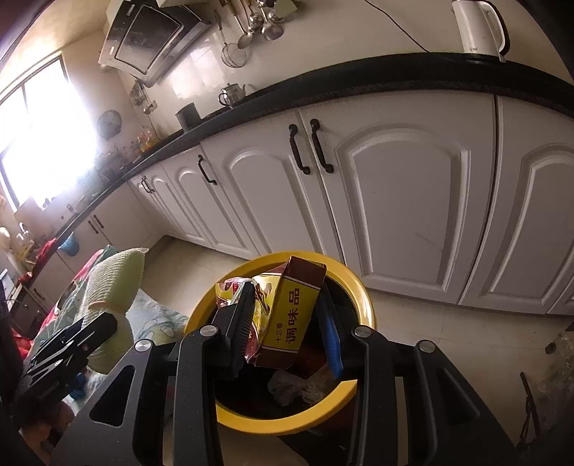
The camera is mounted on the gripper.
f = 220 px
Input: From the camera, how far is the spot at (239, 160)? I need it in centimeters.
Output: 61.8 cm
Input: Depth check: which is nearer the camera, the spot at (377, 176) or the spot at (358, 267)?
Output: the spot at (377, 176)
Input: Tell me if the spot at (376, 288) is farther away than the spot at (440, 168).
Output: yes
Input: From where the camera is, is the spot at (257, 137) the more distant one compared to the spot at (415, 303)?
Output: no
